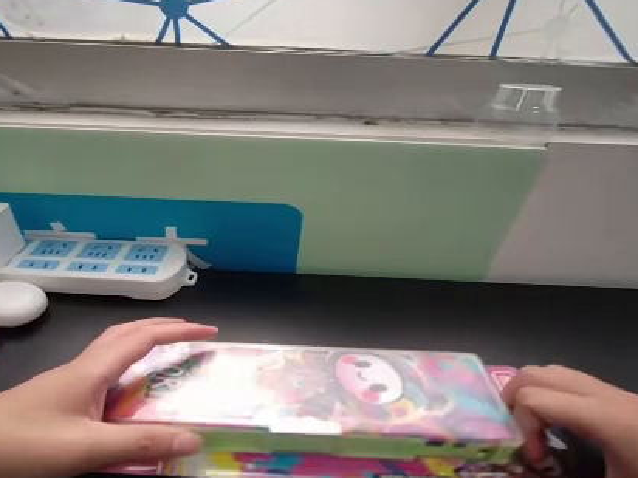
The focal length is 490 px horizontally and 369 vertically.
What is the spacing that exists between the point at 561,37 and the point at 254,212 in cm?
31.2

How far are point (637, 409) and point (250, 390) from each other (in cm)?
19.6

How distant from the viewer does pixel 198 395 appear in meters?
0.267

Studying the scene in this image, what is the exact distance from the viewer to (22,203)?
0.415 meters

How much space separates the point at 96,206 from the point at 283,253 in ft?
0.603

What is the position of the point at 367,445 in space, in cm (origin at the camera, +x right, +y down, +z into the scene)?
(2.5, 15.1, 26.8)

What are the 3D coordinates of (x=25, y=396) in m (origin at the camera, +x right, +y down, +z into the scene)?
(-0.141, 0.101, 0.217)

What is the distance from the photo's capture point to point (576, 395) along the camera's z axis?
26.7 cm

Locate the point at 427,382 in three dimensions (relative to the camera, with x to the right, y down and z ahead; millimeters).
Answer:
(63, 115, 300)

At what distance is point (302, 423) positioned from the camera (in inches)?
10.17

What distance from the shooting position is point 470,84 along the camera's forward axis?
1.441ft

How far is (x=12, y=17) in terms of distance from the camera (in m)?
0.376

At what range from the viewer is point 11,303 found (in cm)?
34.9

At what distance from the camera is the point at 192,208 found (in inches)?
17.25

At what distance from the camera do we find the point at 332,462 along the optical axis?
269mm
